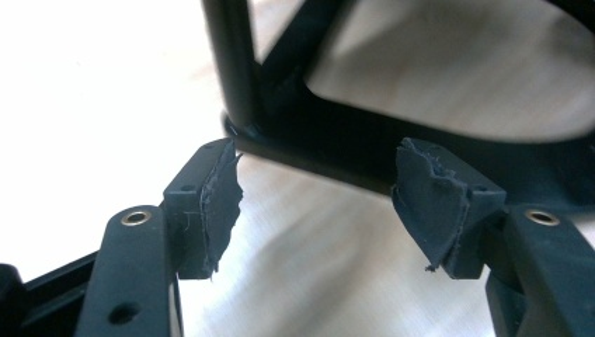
**Question:** Could you figure out which of the spot at pixel (x=48, y=127) and the spot at pixel (x=219, y=291) is farther away? Answer in a sentence.
**Answer:** When the spot at pixel (x=48, y=127) and the spot at pixel (x=219, y=291) are compared by camera distance, the farther is the spot at pixel (x=48, y=127).

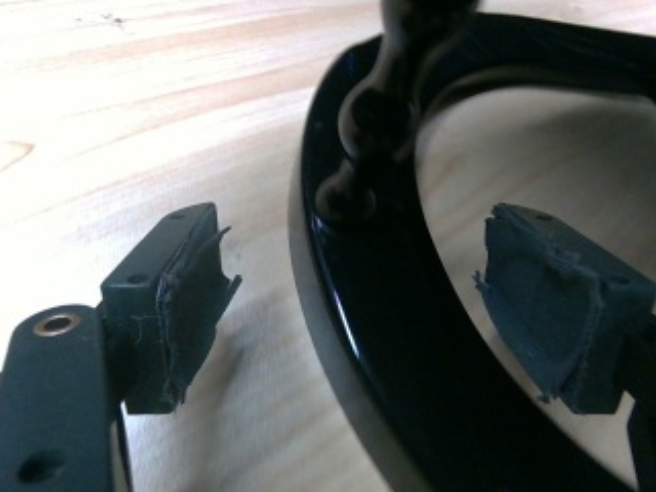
**Question:** Could you figure out which of the spot at pixel (x=628, y=302) and the spot at pixel (x=519, y=154) is farther away? Answer in a sentence.
**Answer:** When the spot at pixel (x=628, y=302) and the spot at pixel (x=519, y=154) are compared by camera distance, the farther is the spot at pixel (x=519, y=154).

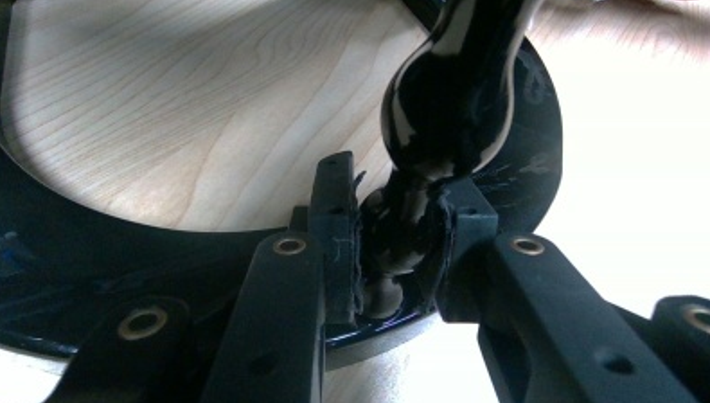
**Question:** Could you figure out which of the spot at pixel (x=644, y=123) and the spot at pixel (x=87, y=294) is farther away? Answer in a sentence.
**Answer:** When the spot at pixel (x=644, y=123) and the spot at pixel (x=87, y=294) are compared by camera distance, the farther is the spot at pixel (x=644, y=123).

